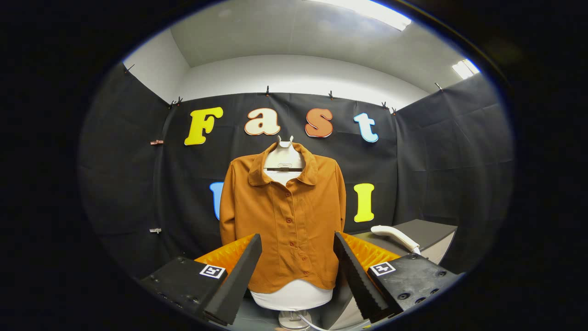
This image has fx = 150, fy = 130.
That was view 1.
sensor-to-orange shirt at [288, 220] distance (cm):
46
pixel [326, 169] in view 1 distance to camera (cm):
53
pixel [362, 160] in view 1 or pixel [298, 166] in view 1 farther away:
pixel [362, 160] in view 1
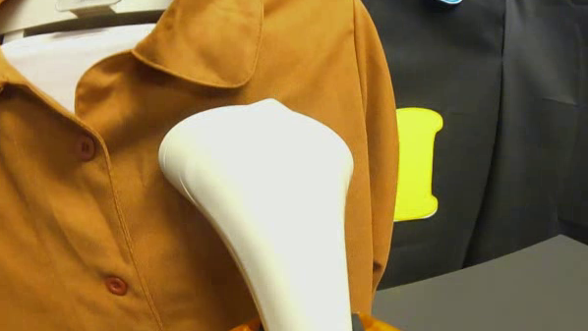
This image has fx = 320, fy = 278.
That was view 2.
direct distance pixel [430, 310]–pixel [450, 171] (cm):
62
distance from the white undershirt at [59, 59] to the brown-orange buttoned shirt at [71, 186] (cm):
9
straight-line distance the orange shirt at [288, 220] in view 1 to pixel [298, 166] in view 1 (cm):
21
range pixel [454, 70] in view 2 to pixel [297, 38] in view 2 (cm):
74
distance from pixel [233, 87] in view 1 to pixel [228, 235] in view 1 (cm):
123
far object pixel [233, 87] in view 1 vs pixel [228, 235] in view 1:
pixel [233, 87] in view 1
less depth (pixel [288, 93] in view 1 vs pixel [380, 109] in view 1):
pixel [288, 93] in view 1
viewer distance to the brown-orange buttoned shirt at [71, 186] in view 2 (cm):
16
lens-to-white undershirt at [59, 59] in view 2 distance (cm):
15
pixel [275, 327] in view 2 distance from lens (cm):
11
